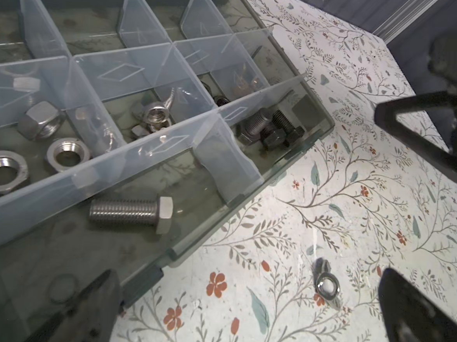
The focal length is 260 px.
> How far should you strafe to line up with the grey-green plastic organizer case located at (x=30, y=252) in mm?
Left: 124 millimeters.
> How far should you strafe to line up with the silver bolt located at (x=107, y=211) in mm?
Left: 88 millimeters.
> How far forward along the approach axis does the grey-green plastic organizer case sit relative to the gripper's fingertips in mm?
41 millimeters.
> In the direction the fingers point, how far is the silver bolt located at (x=107, y=211) ahead of the jaws in mm?
63 millimeters.
